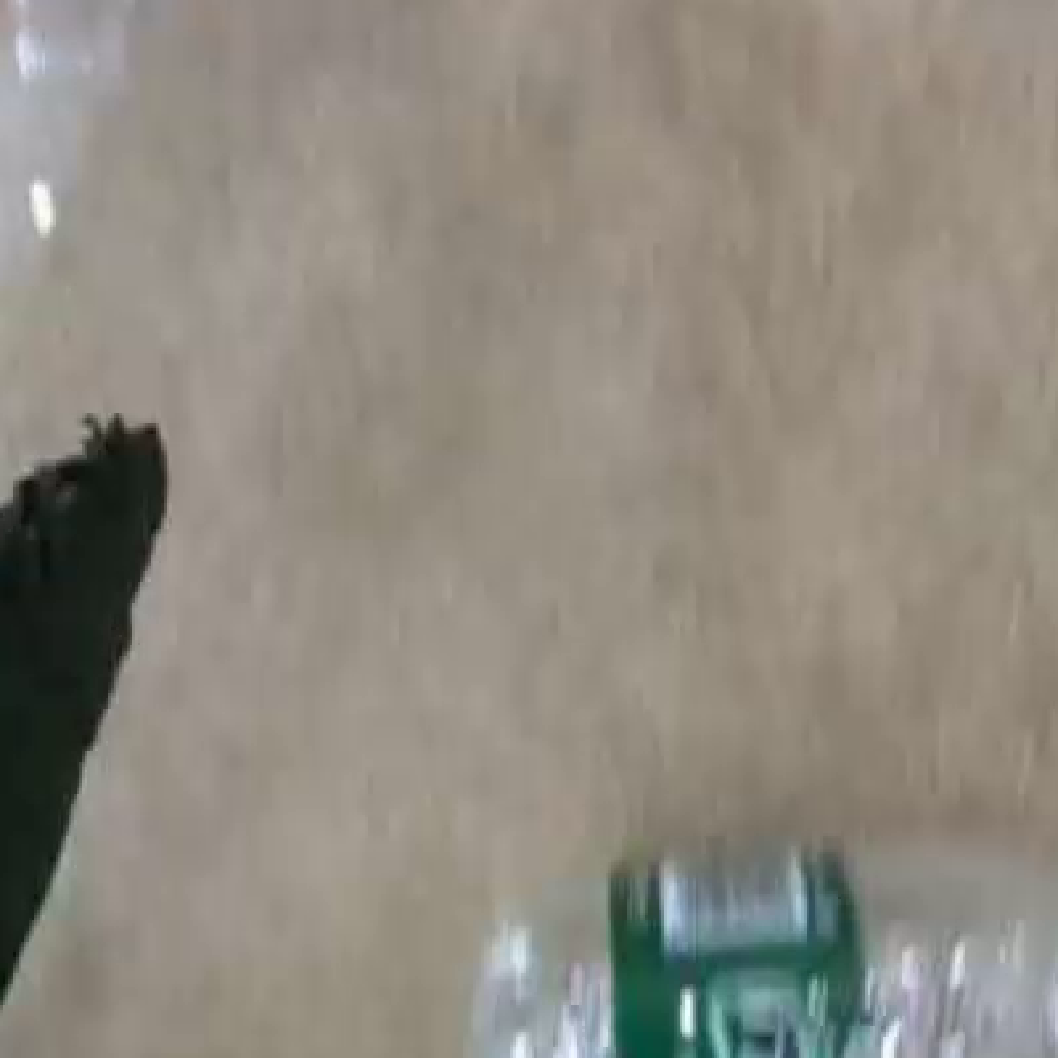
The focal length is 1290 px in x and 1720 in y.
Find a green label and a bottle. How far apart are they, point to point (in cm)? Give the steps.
Green label: at (739, 956), depth ≈ 27.1 cm
Bottle: at (792, 1027), depth ≈ 26.6 cm
Gap across the image ≈ 1.4 cm
Depth gap = 27.1 - 26.6 = 0.5 cm
Total distance = √(gap across the image² + depth gap²) = √(1.4² + 0.5²) = 1.5 cm
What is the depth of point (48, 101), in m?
0.389
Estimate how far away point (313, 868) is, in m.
0.346
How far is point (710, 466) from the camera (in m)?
0.343
